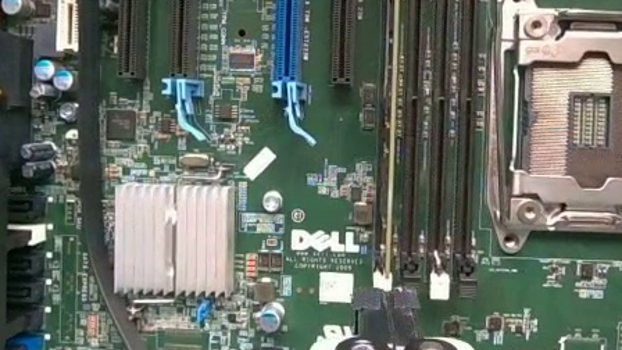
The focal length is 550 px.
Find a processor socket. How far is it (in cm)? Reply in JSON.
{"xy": [589, 114], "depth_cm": 20.7}
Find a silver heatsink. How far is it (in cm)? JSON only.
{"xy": [175, 242], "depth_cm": 20.7}
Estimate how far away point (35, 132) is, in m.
0.218
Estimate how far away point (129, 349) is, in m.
0.203
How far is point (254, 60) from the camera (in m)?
0.214
